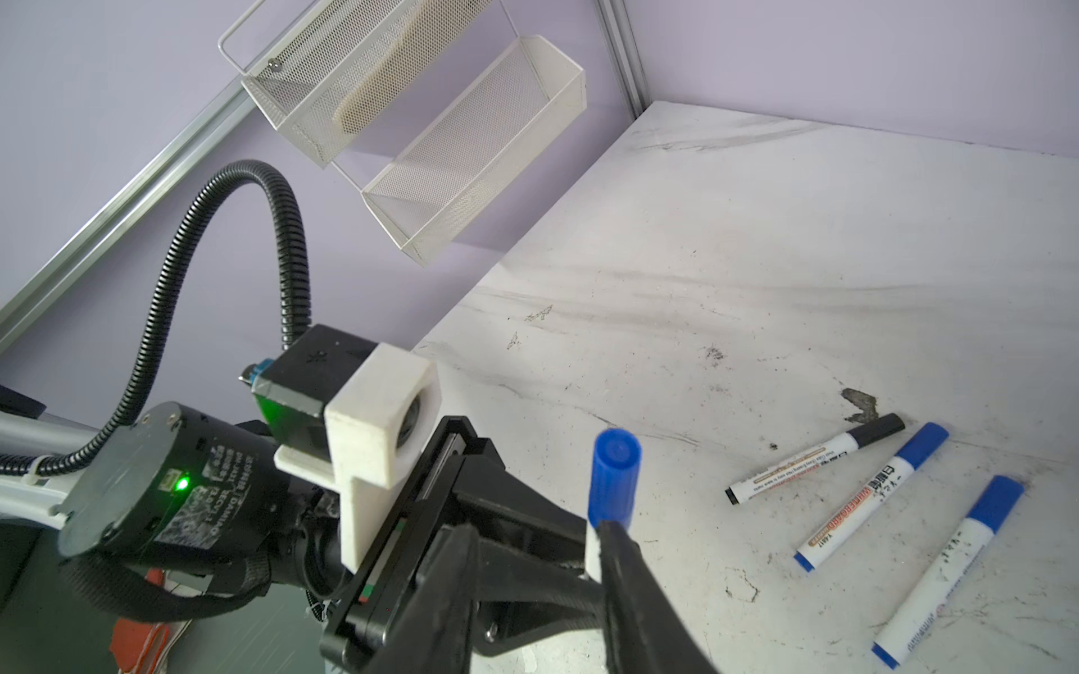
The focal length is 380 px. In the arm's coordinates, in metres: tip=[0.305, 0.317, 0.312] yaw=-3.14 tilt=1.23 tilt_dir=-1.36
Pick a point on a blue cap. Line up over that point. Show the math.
Blue cap: pixel (616, 457)
Spot straight below the gripper: (714, 626)
Offset right in the picture ≈ 0.024 m, ignoring height (the point only appears left of the landing spot because of the viewpoint)
Offset up in the picture ≈ 0.016 m
Picture right, in the arm's axes = (cos(yaw), sin(yaw)) = (cos(-3.14), sin(-3.14)) = (-1.000, -0.002)
Picture up, in the arm's axes = (-sin(yaw), cos(yaw)) = (0.002, -1.000)
Move = offset right * picture right + offset up * picture up = 0.024 * (-1.000, -0.002) + 0.016 * (0.002, -1.000) = (-0.024, -0.016) m
Goal = tip + move = (0.305, 0.317) + (-0.024, -0.016) = (0.281, 0.301) m
Distance to move = sqrt((-0.024)^2 + (-0.016)^2) = 0.029 m
Lined up to begin with (within 0.02 m)? 0.029 >= 0.02, so no
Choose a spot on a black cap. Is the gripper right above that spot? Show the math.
Black cap: pixel (889, 424)
Spot straight below the gripper: (714, 626)
Offset right in the picture ≈ 0.163 m
Offset up in the picture ≈ 0.108 m
Picture right, in the arm's axes = (cos(yaw), sin(yaw)) = (cos(-3.14), sin(-3.14)) = (-1.000, -0.002)
Picture up, in the arm's axes = (-sin(yaw), cos(yaw)) = (0.002, -1.000)
Move = offset right * picture right + offset up * picture up = 0.163 * (-1.000, -0.002) + 0.108 * (0.002, -1.000) = (-0.163, -0.108) m
Goal = tip + move = (0.305, 0.317) + (-0.163, -0.108) = (0.142, 0.209) m
Distance to move = sqrt((-0.163)^2 + (-0.108)^2) = 0.196 m
Lined up (within 0.02 m)? 0.196 >= 0.02, so no
